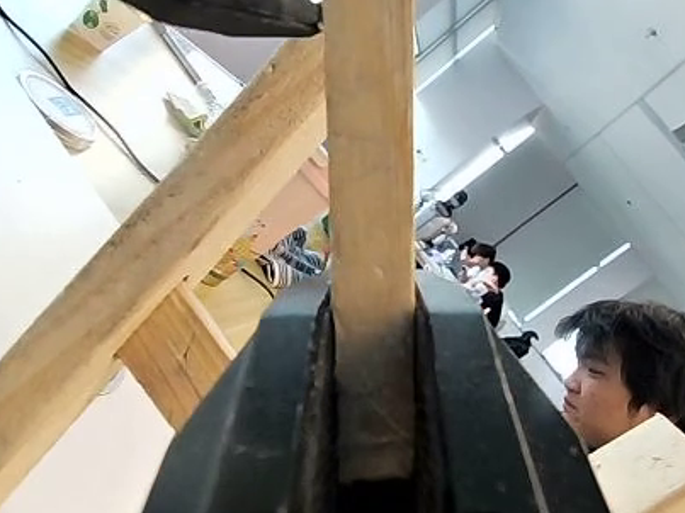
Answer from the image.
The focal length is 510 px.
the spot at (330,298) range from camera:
7.8 cm
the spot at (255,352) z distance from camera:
7.0 cm
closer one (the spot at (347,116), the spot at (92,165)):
the spot at (347,116)
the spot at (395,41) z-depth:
7.8 cm
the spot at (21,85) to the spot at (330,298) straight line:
58.4 cm
